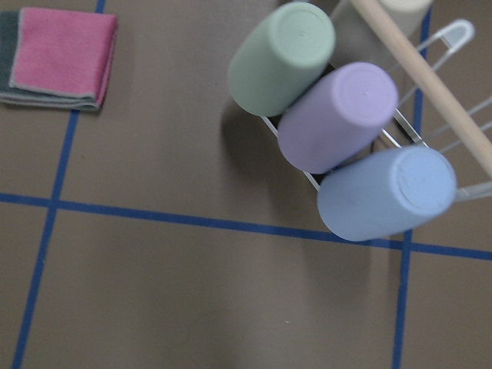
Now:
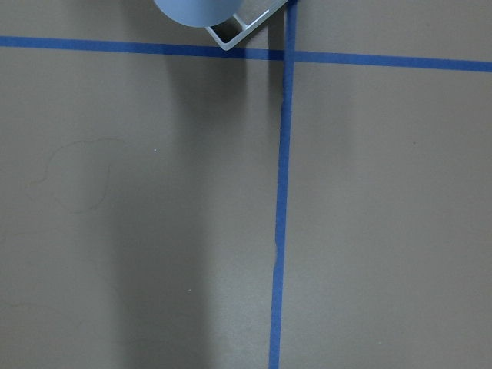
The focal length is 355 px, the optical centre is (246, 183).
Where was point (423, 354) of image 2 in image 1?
out of view
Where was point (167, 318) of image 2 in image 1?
out of view
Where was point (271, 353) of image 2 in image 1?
out of view
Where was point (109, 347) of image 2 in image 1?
out of view
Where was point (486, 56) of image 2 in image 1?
out of view
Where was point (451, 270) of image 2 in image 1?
out of view
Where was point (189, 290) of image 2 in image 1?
out of view
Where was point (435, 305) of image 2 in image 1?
out of view
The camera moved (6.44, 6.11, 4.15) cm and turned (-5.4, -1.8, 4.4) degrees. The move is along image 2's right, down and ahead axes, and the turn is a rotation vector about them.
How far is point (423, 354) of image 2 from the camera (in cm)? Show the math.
Match in image 1: out of view, so can't triangulate
Depth by eye ~ 35.2 cm
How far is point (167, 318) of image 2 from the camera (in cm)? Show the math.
Match in image 1: out of view, so can't triangulate
Depth by eye ~ 34.9 cm
